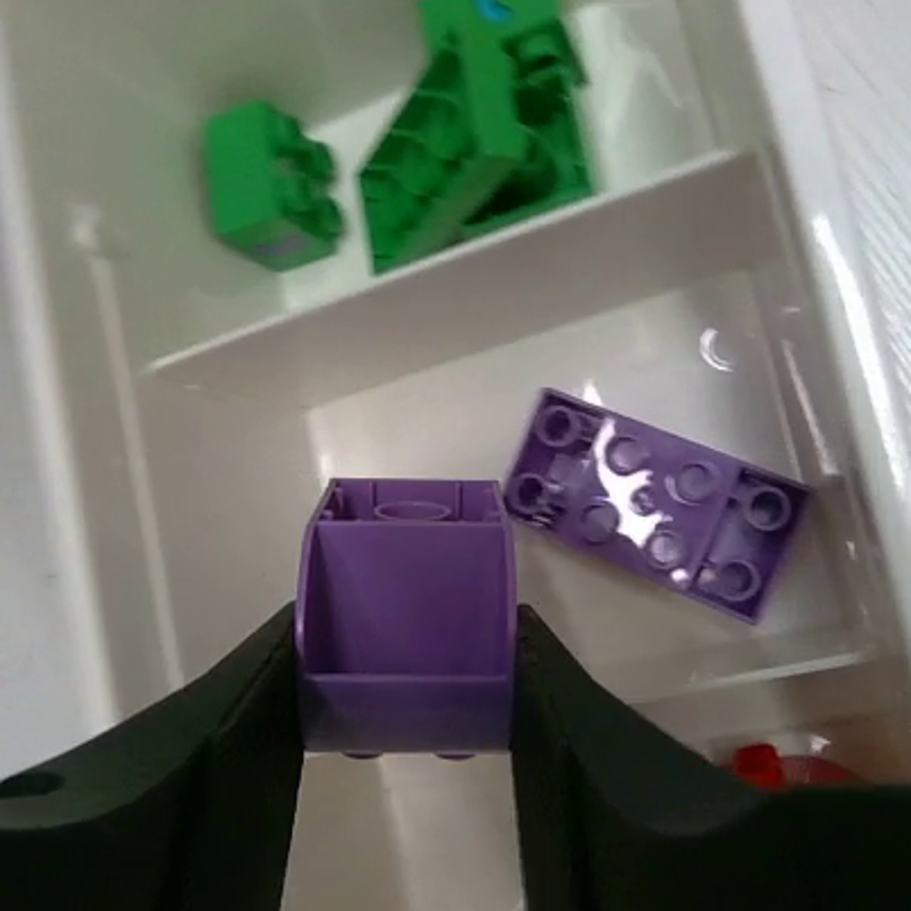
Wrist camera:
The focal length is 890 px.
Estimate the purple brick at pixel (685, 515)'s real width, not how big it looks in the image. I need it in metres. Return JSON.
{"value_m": 0.031}
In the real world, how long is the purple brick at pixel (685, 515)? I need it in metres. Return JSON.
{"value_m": 0.062}
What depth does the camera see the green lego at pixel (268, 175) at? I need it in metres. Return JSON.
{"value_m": 0.220}
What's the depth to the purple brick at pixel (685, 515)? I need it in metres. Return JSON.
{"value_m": 0.193}
